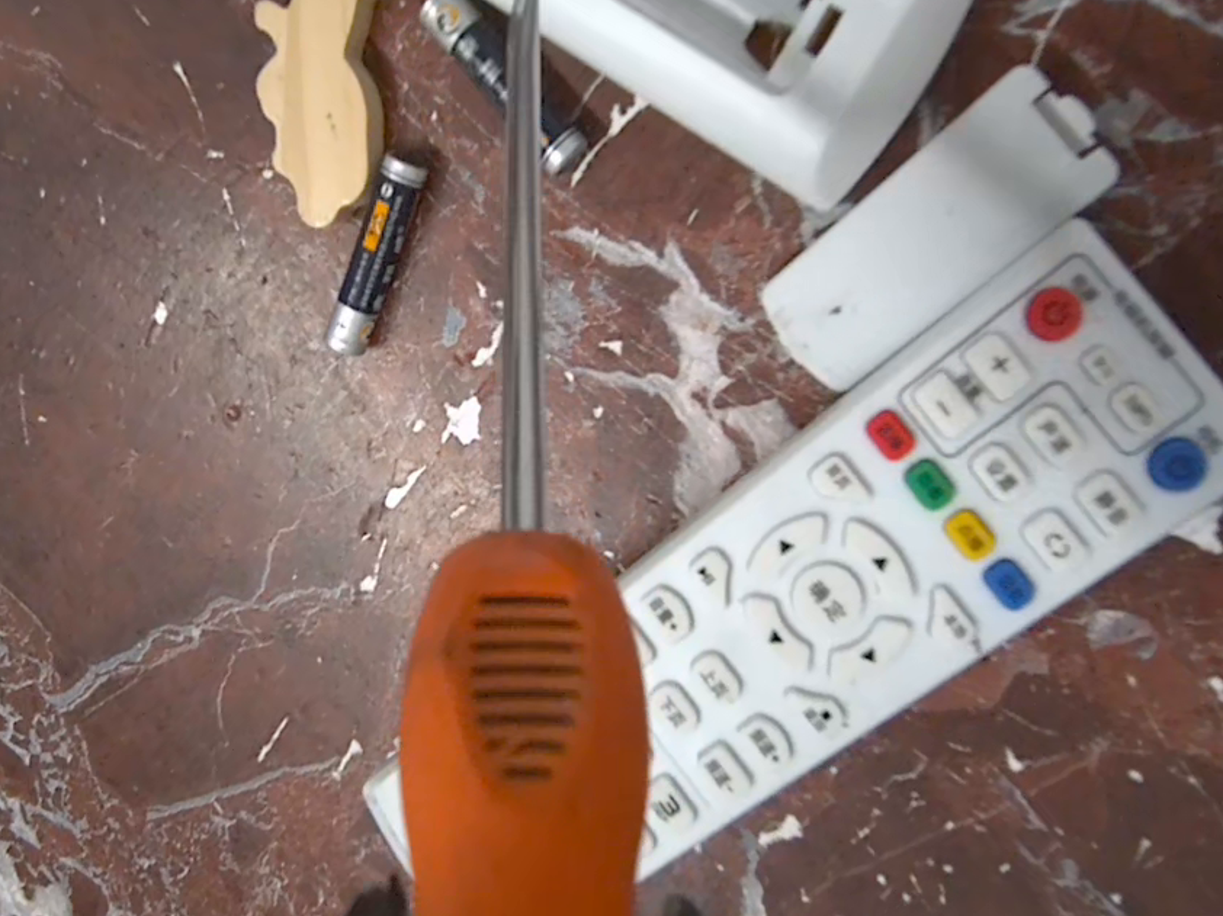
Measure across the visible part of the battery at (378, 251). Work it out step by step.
True span ≈ 4.2 cm
Edges: (346, 355), (407, 161)
Span in pixels = √((407 - 346)² + (355 - 161)²) = 203 px
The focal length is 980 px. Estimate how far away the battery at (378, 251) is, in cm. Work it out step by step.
Distance from the camera = focal length × true span / span in pixels = 980 × 4.2 / 203 = 20.3 cm
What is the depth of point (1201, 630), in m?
0.181
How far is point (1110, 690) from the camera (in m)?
0.188
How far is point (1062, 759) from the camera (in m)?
0.193
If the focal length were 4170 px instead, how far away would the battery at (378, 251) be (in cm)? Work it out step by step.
Distance from the camera = focal length × true span / span in pixels = 4170 × 4.2 / 203 = 86.3 cm
